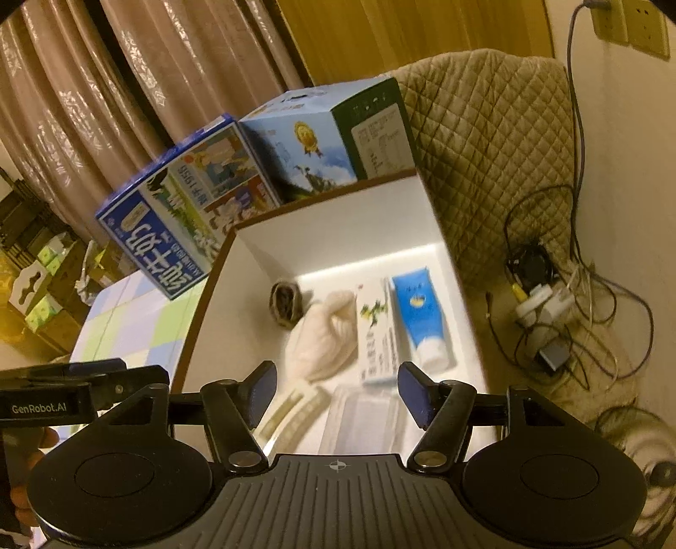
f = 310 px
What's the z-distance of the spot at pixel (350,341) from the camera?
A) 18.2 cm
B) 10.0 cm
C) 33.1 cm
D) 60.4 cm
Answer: C
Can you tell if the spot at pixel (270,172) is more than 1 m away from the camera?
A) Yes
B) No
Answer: B
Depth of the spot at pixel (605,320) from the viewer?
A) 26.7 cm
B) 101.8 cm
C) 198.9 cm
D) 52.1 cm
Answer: D
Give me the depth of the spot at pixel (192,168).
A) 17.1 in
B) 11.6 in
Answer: A
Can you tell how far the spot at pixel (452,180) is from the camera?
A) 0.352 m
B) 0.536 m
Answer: B
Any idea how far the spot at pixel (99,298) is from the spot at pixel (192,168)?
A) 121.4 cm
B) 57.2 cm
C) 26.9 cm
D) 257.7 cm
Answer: B
